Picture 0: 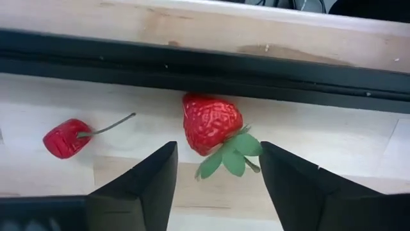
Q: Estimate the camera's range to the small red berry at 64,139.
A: roughly 4.6 inches
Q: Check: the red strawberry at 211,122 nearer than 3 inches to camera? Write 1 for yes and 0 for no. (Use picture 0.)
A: 0
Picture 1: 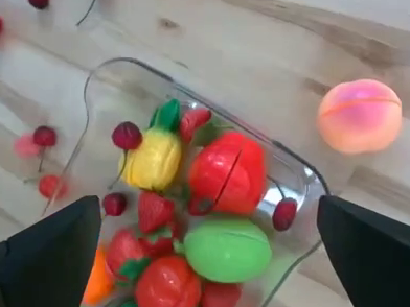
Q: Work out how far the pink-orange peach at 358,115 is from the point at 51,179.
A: roughly 11.3 inches
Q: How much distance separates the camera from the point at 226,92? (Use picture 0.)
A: roughly 4.2 inches
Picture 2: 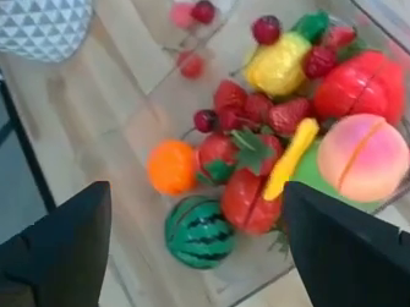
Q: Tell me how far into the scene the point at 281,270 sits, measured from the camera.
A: roughly 13.8 inches
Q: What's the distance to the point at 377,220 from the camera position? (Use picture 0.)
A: roughly 1.8 inches
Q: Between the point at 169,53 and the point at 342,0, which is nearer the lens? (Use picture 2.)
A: the point at 342,0
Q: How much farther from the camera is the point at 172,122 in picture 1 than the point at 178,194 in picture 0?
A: 5.4 inches
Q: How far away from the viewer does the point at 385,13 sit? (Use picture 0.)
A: roughly 4.6 inches
